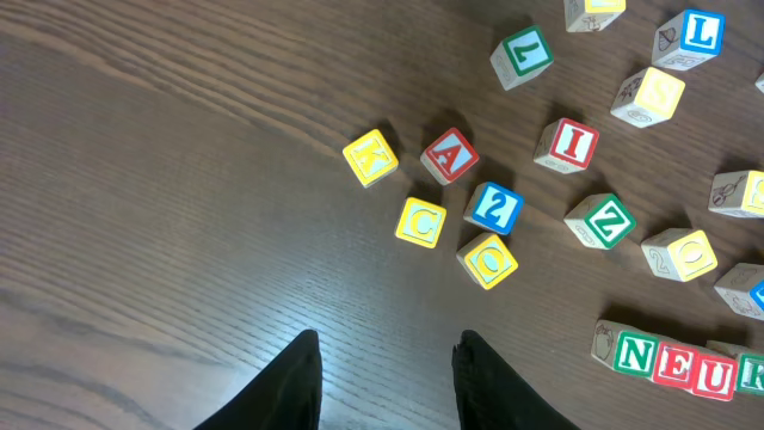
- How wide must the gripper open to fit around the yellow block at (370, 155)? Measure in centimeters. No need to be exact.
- Something like 3 centimeters.
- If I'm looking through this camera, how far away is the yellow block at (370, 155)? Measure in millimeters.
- Roughly 274 millimeters from the viewpoint.
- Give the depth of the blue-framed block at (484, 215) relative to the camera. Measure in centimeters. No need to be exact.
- It's roughly 27 centimeters from the lens.
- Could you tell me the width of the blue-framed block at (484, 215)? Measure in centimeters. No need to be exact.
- My estimate is 3 centimeters.
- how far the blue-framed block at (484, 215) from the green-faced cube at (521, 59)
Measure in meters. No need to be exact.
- Around 0.12 meters, point to point.
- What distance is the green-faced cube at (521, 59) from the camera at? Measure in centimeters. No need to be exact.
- Looks like 28 centimeters.
